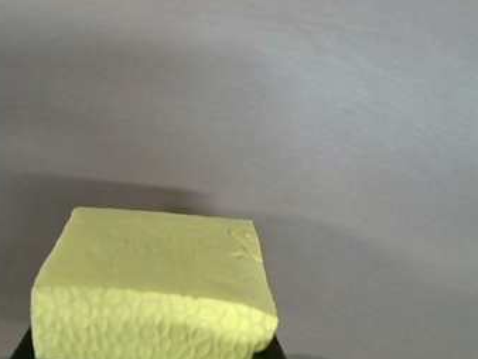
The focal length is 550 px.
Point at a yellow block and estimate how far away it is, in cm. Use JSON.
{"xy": [153, 307], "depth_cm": 11.9}
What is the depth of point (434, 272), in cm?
22.7
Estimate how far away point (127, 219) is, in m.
0.16
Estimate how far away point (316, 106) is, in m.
0.22
